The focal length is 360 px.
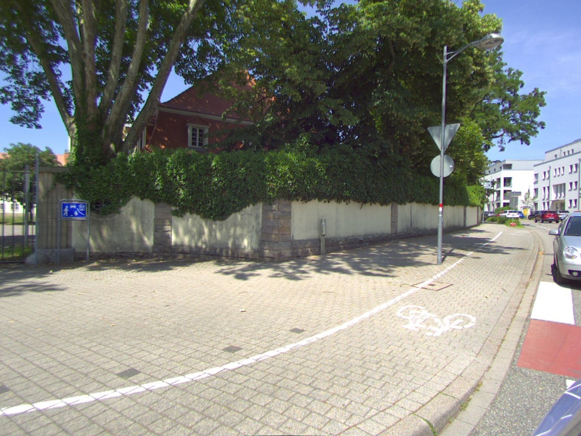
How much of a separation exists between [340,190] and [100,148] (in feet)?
30.4

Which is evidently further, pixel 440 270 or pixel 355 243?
pixel 355 243

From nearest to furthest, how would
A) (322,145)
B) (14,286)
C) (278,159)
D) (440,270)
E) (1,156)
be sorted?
(14,286)
(440,270)
(278,159)
(322,145)
(1,156)

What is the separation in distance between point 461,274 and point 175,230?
333 inches

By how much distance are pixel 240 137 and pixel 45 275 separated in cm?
823

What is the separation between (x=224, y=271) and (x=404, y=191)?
9171 mm

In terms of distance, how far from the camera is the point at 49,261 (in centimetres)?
1095

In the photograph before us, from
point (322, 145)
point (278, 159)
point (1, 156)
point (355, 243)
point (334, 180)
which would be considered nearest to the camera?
point (278, 159)

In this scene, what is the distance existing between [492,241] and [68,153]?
17.1 m

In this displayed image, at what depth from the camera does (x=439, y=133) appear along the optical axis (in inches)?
388

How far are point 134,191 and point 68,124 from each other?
18.6 feet

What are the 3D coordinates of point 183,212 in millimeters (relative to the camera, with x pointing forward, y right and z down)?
(11616, -3471, -193)

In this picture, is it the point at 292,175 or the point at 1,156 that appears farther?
the point at 1,156

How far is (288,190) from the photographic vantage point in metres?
10.1

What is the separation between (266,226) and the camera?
1032 centimetres

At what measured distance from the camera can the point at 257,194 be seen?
408 inches

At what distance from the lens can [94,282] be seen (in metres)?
7.63

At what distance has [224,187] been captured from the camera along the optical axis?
36.3 feet

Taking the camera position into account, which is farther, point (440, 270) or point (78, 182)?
point (78, 182)

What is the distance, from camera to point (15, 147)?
45261 millimetres

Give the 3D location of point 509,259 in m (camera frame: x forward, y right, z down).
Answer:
(10.07, 6.07, 1.10)

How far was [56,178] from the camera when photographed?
11.0 metres

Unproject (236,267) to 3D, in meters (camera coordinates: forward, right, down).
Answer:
(9.20, -1.38, 1.22)
